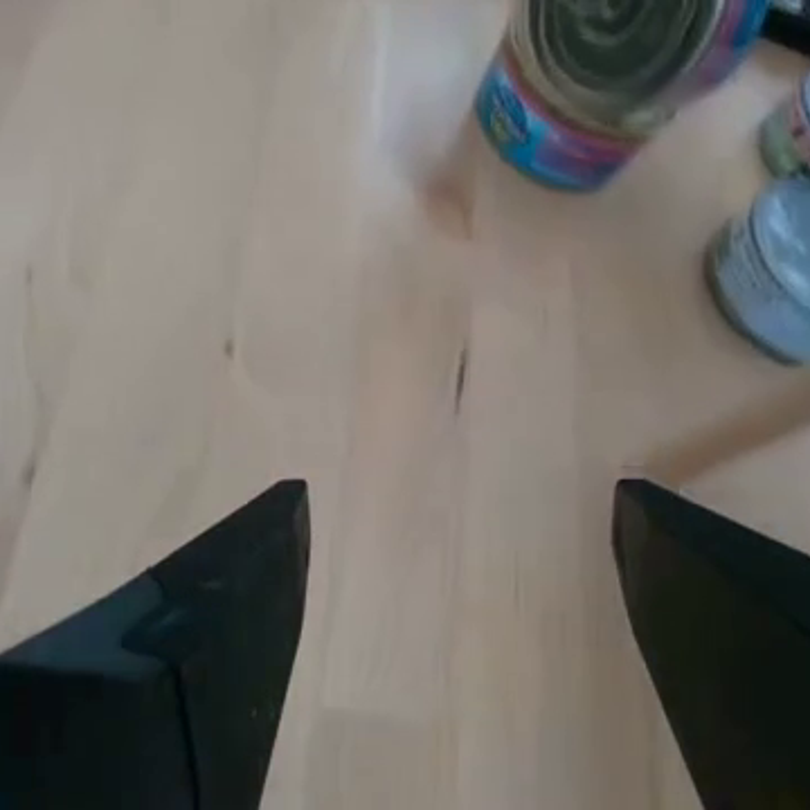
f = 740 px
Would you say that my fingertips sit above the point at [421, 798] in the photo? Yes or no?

yes

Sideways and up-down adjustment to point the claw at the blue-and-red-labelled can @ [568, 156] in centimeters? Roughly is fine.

right by 7 cm, up by 5 cm

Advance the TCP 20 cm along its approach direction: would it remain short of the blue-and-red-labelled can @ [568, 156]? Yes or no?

yes

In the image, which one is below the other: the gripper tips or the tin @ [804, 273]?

the gripper tips

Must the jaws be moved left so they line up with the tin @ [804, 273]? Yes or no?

no

